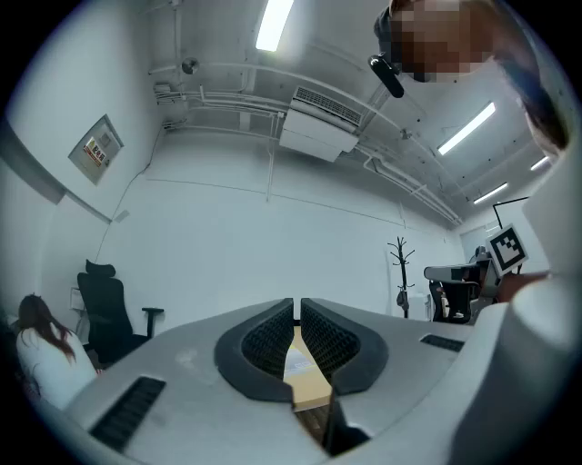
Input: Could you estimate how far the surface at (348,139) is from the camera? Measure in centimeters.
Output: 151.8 cm
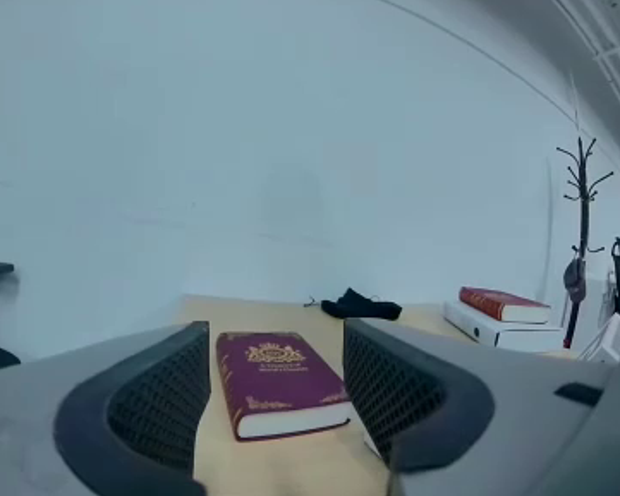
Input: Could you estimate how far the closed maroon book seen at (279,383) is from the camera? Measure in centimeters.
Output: 33.9 cm
